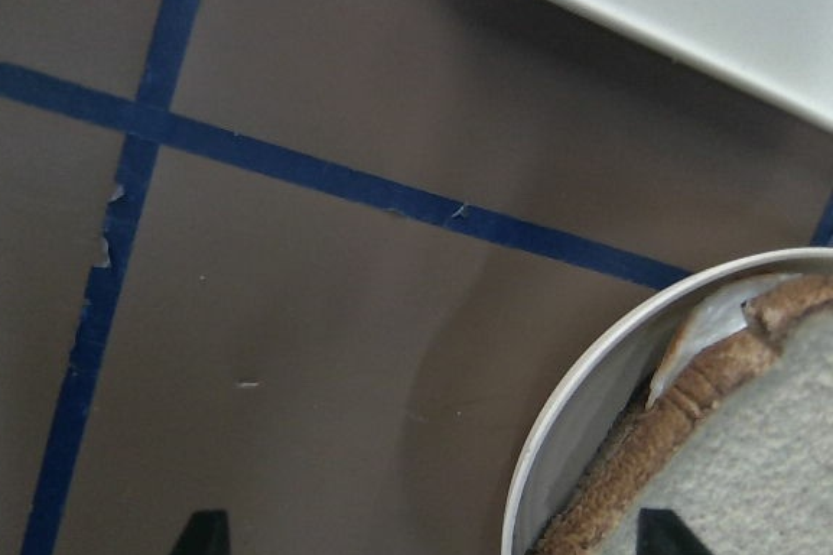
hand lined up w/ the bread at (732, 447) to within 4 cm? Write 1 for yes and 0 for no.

0

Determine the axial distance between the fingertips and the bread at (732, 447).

5.1 cm in the pointing direction.

